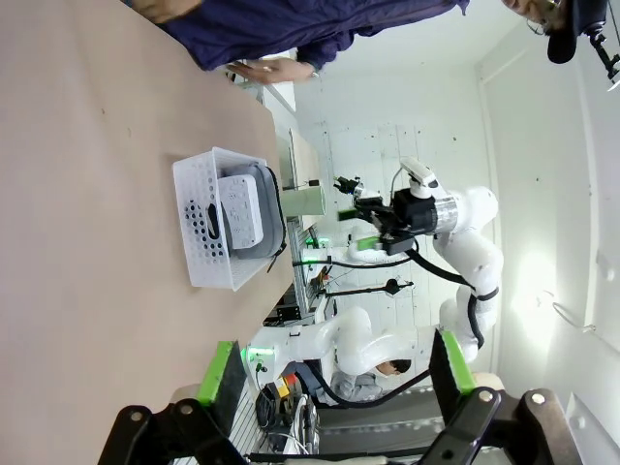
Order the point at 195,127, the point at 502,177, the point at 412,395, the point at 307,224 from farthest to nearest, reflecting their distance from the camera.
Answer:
the point at 412,395 → the point at 502,177 → the point at 307,224 → the point at 195,127

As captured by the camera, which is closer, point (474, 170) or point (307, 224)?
point (307, 224)

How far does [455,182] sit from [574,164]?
1.789 m

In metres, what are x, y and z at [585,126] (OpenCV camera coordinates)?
(1.845, -0.854, 1.796)

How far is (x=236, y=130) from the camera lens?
0.794 metres

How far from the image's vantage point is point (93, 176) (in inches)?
12.69

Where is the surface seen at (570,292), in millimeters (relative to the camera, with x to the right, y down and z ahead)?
(2012, 328, 2267)

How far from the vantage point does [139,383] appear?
0.367 m

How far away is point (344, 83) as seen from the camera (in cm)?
391.3

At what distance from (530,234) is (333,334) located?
2.692 m

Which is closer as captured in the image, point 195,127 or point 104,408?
point 104,408

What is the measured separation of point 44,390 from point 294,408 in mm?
1191

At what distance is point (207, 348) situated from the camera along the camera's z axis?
1.848 ft

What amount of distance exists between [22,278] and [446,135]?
13.599ft

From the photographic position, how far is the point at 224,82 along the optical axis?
0.728 metres

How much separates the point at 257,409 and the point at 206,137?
90.7 cm

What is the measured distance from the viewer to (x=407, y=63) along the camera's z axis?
11.735 ft

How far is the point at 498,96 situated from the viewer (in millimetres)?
3055

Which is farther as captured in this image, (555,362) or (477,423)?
(555,362)

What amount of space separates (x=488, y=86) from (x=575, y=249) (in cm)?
208.5

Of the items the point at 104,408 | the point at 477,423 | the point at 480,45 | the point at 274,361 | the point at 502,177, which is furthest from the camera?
the point at 502,177

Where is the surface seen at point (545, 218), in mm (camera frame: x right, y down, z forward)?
(1975, -279, 2571)

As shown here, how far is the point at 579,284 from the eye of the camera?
2.124m
